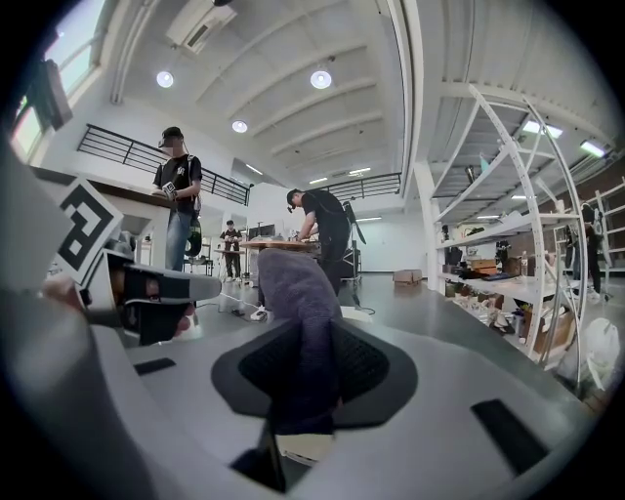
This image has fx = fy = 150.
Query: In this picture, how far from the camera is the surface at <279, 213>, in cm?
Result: 470.5 cm
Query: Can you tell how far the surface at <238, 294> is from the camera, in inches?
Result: 85.8 in
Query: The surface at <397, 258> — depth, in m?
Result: 5.065 m
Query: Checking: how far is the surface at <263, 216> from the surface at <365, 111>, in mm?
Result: 5374 mm
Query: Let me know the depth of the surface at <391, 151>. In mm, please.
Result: 5461 mm
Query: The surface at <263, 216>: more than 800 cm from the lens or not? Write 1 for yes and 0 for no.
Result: 0
